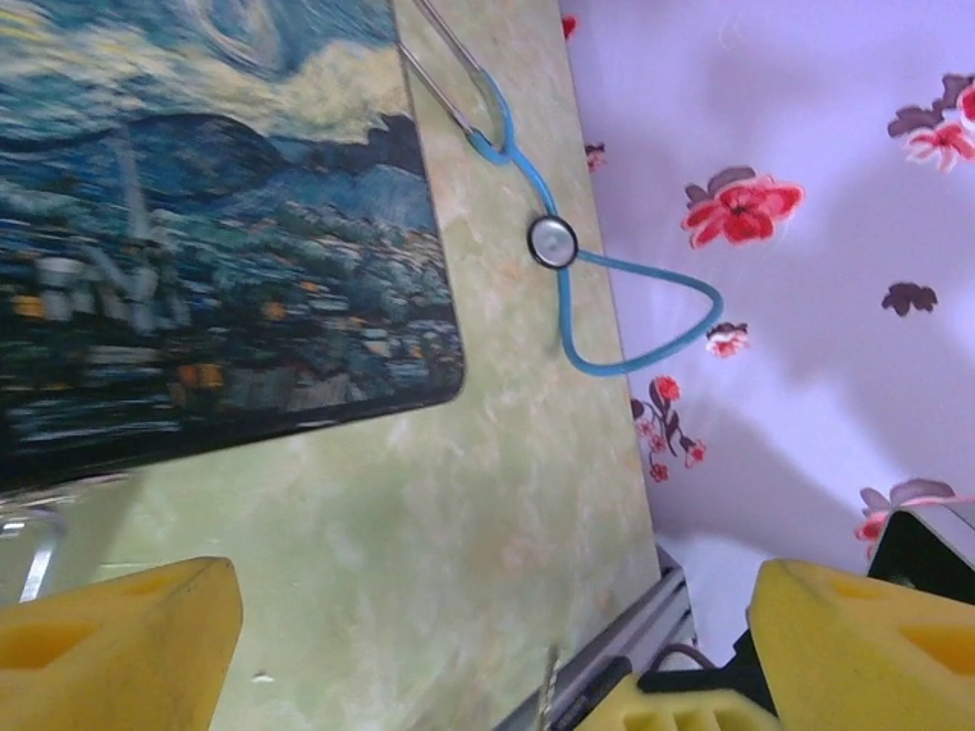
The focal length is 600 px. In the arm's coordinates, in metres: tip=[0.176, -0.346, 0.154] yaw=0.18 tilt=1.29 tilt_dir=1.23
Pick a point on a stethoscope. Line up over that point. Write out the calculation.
Stethoscope: pixel (553, 244)
Going straight down, the gripper lands at: (50, 589)
Gap right in the image ~ 0.271 m
Gap up in the image ~ 0.288 m
Image right, in the arm's axes = (cos(yaw), sin(yaw)) = (cos(0.18), sin(0.18)) = (0.984, 0.179)
Image up, in the arm's axes = (-sin(yaw), cos(yaw)) = (-0.179, 0.984)
Move = gap right * image right + gap up * image up = 0.271 * (0.984, 0.179) + 0.288 * (-0.179, 0.984) = (0.215, 0.332) m
New position = tip + move = (0.176, -0.346) + (0.215, 0.332) = (0.391, -0.014) m
Length of the move = sqrt(0.215**2 + 0.332**2) = 0.396 m
Lined up before moving (within 0.02 m)? 0.396 >= 0.02, so no
